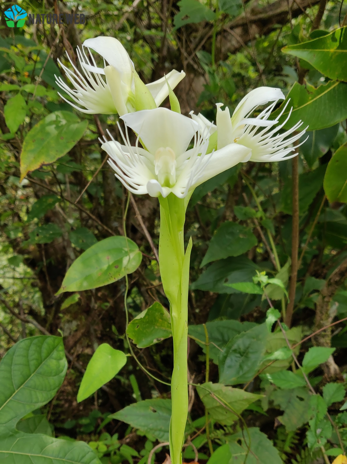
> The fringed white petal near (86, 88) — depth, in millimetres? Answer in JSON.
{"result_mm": 208}
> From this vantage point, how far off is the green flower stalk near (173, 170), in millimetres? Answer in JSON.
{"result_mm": 167}
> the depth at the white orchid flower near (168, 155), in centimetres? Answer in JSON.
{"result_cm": 16.9}
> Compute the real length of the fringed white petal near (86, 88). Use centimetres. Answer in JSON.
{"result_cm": 4.5}
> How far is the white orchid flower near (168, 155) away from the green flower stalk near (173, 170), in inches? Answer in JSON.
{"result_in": 0.3}
